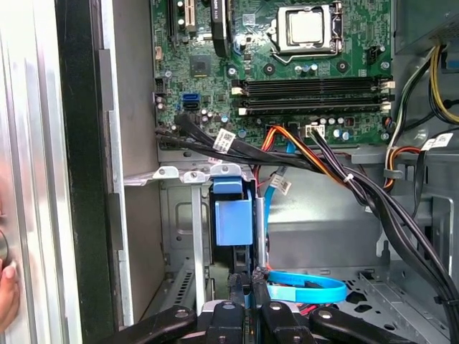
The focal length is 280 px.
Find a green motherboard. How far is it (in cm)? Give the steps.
Pixel: (188, 66)
Edge pixels: (155, 73), (390, 73)
Size in the image = 390 - 155 = 235 px
Real size ≈ 24.4 cm
Depth = focal length × real size / size in the image = 280 × 24.4 / 235 = 29.1 cm
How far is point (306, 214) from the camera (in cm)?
32.2
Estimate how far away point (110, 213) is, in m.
0.152
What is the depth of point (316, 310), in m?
0.108
